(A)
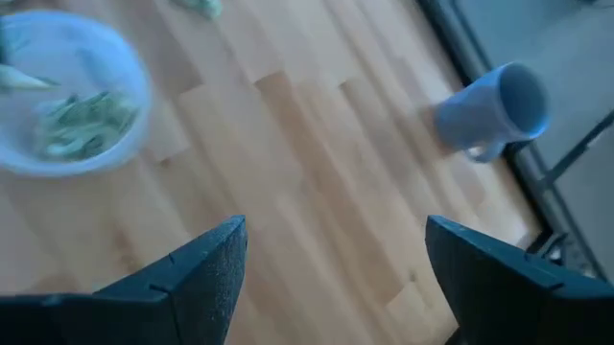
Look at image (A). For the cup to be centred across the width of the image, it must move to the left.
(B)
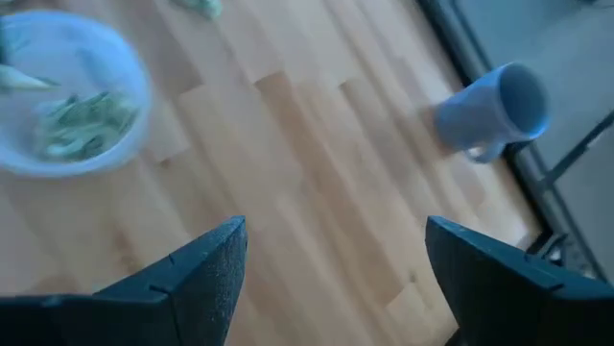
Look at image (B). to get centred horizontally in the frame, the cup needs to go left.
